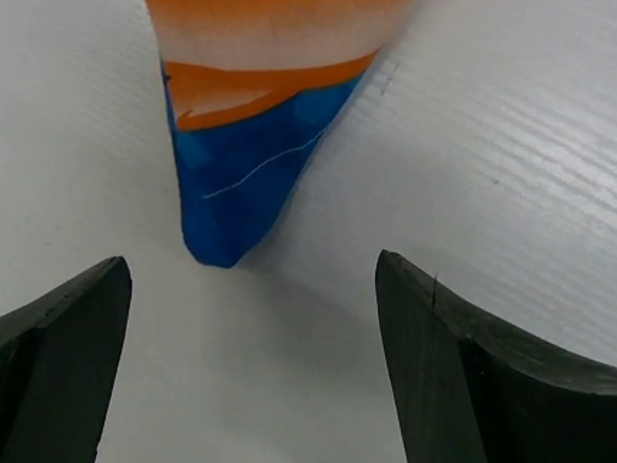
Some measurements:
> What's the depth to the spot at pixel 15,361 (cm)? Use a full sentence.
The spot at pixel 15,361 sits 8.2 cm from the camera.
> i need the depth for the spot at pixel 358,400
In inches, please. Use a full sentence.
The distance between the lens and the spot at pixel 358,400 is 7.8 in.
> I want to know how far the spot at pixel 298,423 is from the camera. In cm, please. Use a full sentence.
From the viewpoint of this photo, the spot at pixel 298,423 is 20.4 cm away.
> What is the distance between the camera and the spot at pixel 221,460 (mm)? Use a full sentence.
The camera sees the spot at pixel 221,460 at a depth of 213 mm.
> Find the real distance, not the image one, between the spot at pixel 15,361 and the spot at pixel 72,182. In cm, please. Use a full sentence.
Taking depth into account, the spot at pixel 15,361 and the spot at pixel 72,182 are 13.1 cm apart.
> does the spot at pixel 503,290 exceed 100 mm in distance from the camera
yes
